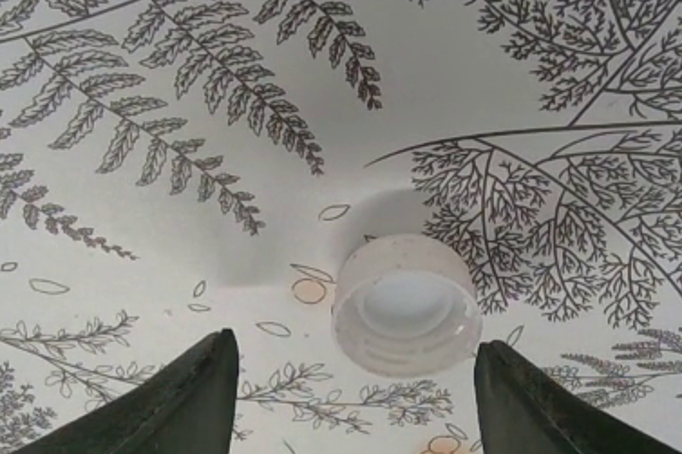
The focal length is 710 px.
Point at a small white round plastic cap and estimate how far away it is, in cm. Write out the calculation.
Location: (406, 315)
Endpoints: (333, 306), (478, 306)
Size in pixels = 478 - 333 = 145 px
Physical size ≈ 3.1 cm
Distance from the camera = focal length × physical size / size in pixels = 710 × 3.1 / 145 = 15.2 cm
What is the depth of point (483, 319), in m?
0.165
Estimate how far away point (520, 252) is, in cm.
15.4
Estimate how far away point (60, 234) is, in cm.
15.1
